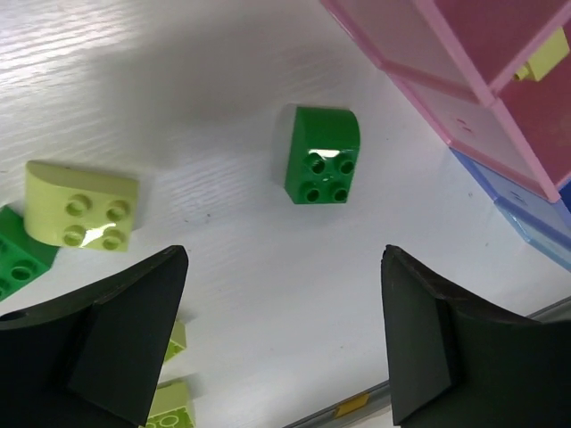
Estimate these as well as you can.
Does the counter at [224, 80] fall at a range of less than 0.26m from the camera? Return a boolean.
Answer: True
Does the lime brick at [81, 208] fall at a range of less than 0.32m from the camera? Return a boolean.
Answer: True
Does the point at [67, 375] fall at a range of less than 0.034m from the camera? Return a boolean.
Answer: False
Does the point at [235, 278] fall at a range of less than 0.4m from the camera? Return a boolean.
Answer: True
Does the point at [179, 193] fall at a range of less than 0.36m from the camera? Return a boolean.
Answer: True
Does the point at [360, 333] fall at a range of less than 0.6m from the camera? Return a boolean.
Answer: True
